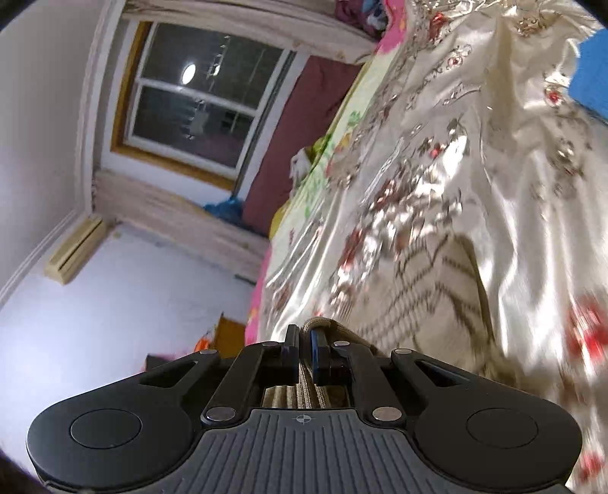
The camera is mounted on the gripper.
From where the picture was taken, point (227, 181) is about 2.52 m away.
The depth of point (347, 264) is 0.56 m.
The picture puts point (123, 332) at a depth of 1.80 m.
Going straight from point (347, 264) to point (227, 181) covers 2.26 m.
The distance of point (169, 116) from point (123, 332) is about 1.94 m.
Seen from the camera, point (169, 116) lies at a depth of 2.17 m.
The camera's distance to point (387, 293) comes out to 0.38 m.
